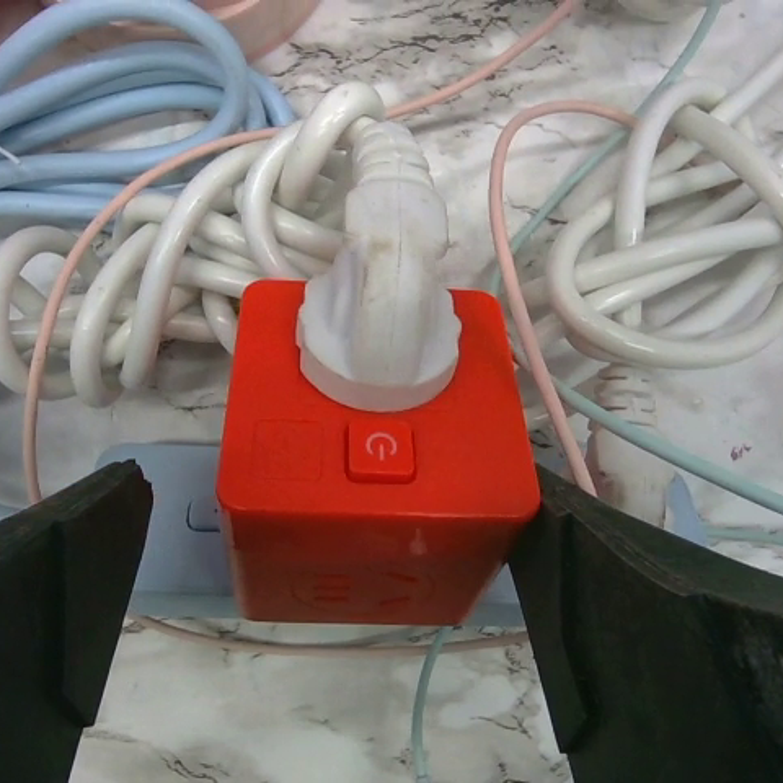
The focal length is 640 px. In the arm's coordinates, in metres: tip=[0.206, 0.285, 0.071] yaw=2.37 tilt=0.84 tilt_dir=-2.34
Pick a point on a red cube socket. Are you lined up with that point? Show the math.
Red cube socket: at (367, 517)
Going straight down, the gripper lands at: (322, 479)
Error right in the picture ≈ 0.009 m
Error up in the picture ≈ -0.001 m
Picture right, in the arm's axes = (cos(yaw), sin(yaw)) = (cos(2.37), sin(2.37)) = (-0.717, 0.697)
Picture up, in the arm's axes = (-sin(yaw), cos(yaw)) = (-0.697, -0.717)
Move = error right · picture right + error up · picture up = 0.009 · (-0.717, 0.697) + (-0.001) · (-0.697, -0.717) = (-0.006, 0.007) m
New position = tip + move = (0.206, 0.285) + (-0.006, 0.007) = (0.200, 0.292) m
Distance to move = √((-0.006)² + 0.007²) = 0.009 m
Lined up (within 0.02 m)? 0.009 < 0.02, so yes
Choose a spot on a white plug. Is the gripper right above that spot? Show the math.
White plug: at (379, 325)
Going straight down, the gripper lands at: (322, 479)
Error right in the picture ≈ 0.012 m
Error up in the picture ≈ 0.032 m
Picture right, in the arm's axes = (cos(yaw), sin(yaw)) = (cos(2.37), sin(2.37)) = (-0.717, 0.697)
Picture up, in the arm's axes = (-sin(yaw), cos(yaw)) = (-0.697, -0.717)
Move = error right · picture right + error up · picture up = 0.012 · (-0.717, 0.697) + 0.032 · (-0.697, -0.717) = (-0.031, -0.015) m
New position = tip + move = (0.206, 0.285) + (-0.031, -0.015) = (0.175, 0.270) m
Distance to move = √((-0.031)² + (-0.015)²) = 0.034 m
Lined up (within 0.02 m)? 0.034 ≥ 0.02, so no
